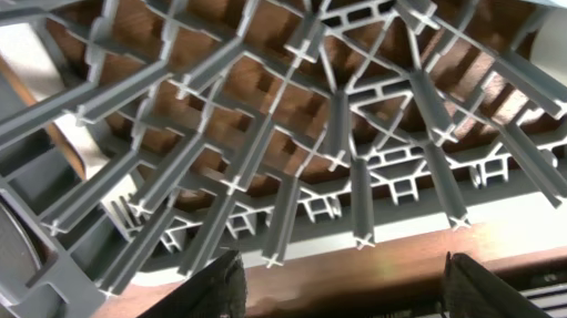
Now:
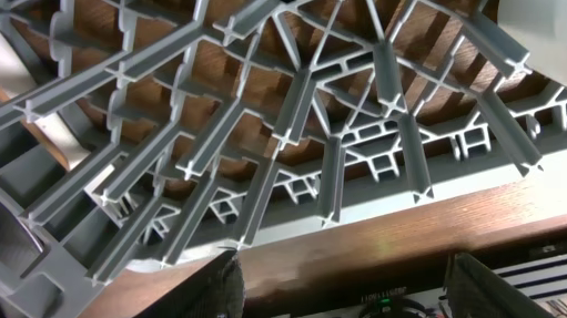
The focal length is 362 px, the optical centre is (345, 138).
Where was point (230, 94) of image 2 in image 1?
[260, 110]
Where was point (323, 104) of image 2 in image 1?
[351, 126]
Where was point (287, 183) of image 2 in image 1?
[307, 201]
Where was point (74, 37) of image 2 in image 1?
[112, 42]
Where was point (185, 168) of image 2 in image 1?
[230, 182]
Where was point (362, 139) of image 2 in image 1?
[387, 162]
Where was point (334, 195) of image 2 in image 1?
[367, 214]
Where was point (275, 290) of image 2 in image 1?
[274, 309]
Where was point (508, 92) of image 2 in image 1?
[527, 126]
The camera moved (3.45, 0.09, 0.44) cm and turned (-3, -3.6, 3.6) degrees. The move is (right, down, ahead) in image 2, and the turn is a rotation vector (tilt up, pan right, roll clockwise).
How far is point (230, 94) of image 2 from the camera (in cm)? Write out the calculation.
In image 1: (260, 110)
Lens distortion: small
Corrected for the turn = (260, 110) rotated by (3, 3.6, -3.6) degrees = (281, 96)
Disparity in x = 281 - 230 = 51 px
Pixels from centre = 281 - 345 = -64 px
Depth = (focal length · move right - pixels from centre · move ahead) / disparity = (362 · 3.45 - (-64) · 0.44) / 51 = (1248.9 - (-28.16)) / 51 = 1277.06 / 51 = 25.0 cm
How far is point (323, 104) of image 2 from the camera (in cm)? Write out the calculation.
In image 1: (351, 126)
Lens distortion: small
Corrected for the turn = (351, 126) rotated by (3, 3.6, -3.6) degrees = (372, 106)
Disparity in x = 372 - 323 = 49 px
Pixels from centre = 372 - 345 = 27 px
Depth = (focal length · move right - pixels from centre · move ahead) / disparity = (362 · 3.45 - 27 · 0.44) / 49 = (1248.9 - 11.88) / 49 = 1237.02 / 49 = 25.2 cm
